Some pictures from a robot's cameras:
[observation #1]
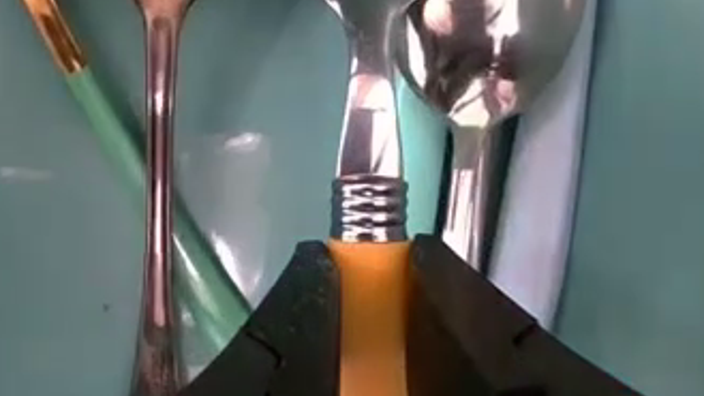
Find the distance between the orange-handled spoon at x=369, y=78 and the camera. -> about 10.1 cm
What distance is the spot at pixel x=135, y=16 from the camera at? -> about 12.4 cm
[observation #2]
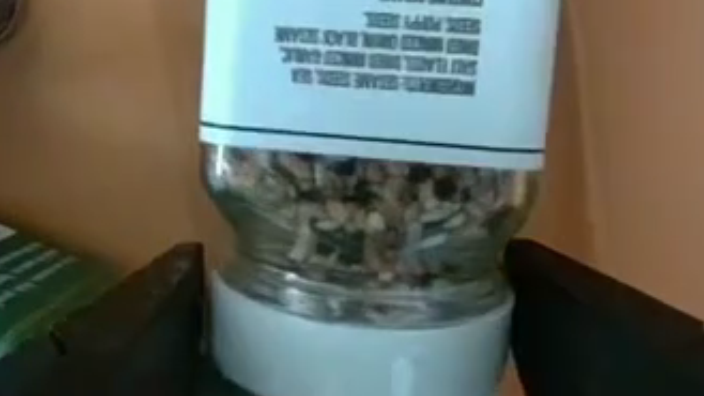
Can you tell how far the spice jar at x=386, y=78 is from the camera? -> about 8.1 cm
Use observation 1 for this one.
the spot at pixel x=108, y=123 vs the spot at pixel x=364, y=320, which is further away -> the spot at pixel x=108, y=123
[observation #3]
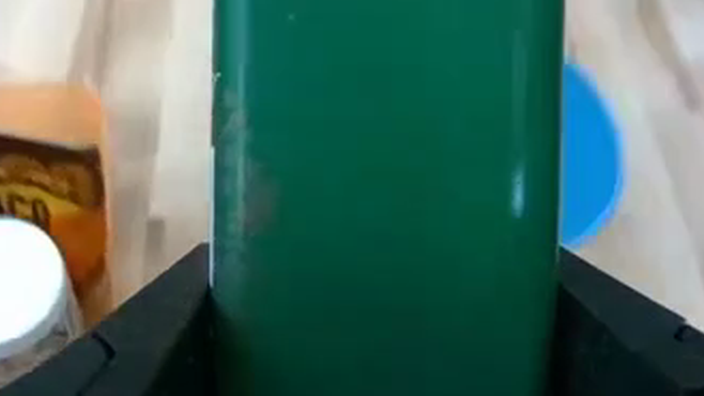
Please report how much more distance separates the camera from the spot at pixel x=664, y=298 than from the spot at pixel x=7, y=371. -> about 17.2 cm
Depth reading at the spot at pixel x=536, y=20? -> about 7.9 cm
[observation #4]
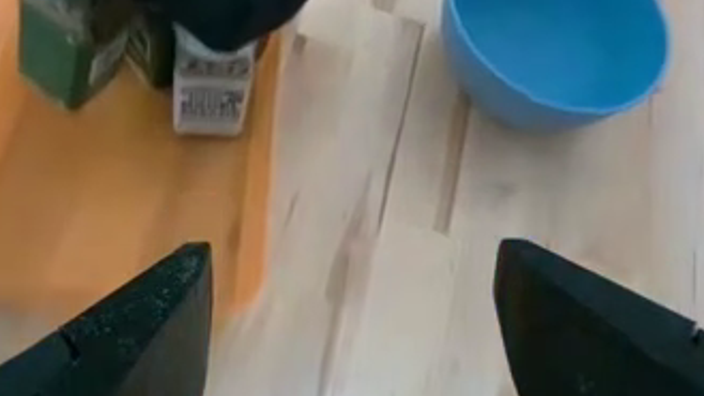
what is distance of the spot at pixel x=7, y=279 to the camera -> about 37.0 cm
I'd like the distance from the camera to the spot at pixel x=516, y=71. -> about 49.5 cm
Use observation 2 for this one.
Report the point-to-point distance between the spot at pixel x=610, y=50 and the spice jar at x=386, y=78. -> about 5.8 cm
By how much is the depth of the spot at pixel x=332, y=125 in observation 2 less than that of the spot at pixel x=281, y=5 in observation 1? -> 4.4 cm
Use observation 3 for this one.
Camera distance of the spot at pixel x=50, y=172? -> about 24.7 cm
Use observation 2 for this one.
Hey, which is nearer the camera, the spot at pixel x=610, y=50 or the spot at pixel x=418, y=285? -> the spot at pixel x=418, y=285
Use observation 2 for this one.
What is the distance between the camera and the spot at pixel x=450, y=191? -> about 8.5 cm
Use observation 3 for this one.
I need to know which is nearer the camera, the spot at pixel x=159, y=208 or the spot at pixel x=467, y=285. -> the spot at pixel x=467, y=285
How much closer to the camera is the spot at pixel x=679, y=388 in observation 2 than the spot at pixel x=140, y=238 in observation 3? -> 28.1 cm
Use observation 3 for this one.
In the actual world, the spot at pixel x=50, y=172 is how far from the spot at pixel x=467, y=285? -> about 20.8 cm
